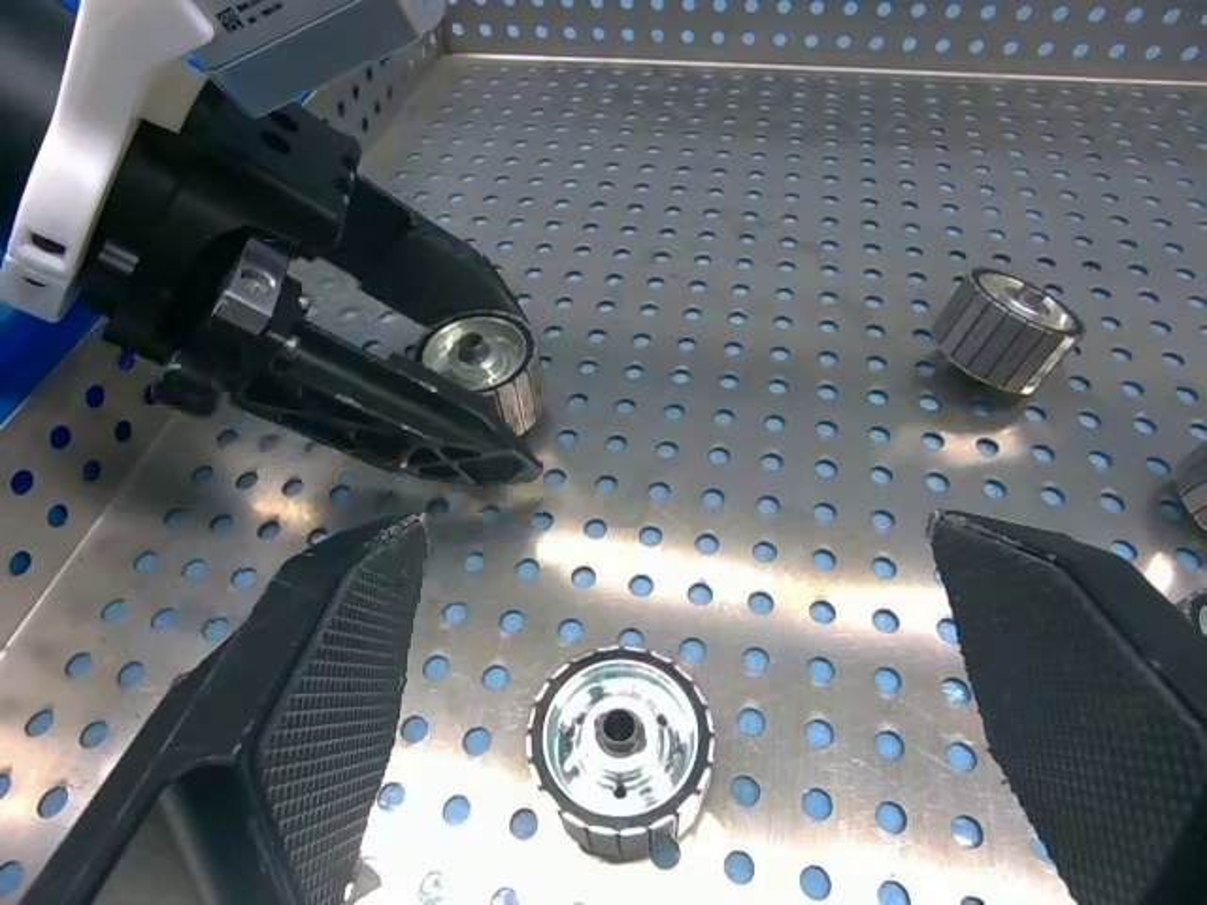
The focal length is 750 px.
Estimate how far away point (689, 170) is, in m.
0.335
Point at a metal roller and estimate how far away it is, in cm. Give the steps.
Pixel: (1004, 330)
Endpoints: (953, 297), (1055, 365)
Size in the image = √((1055 - 953)² + (365 - 297)²) = 123 px
Physical size ≈ 3.6 cm
Depth = focal length · physical size / size in the image = 750 · 3.6 / 123 = 22.0 cm
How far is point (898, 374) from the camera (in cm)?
25.0
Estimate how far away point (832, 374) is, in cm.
25.1
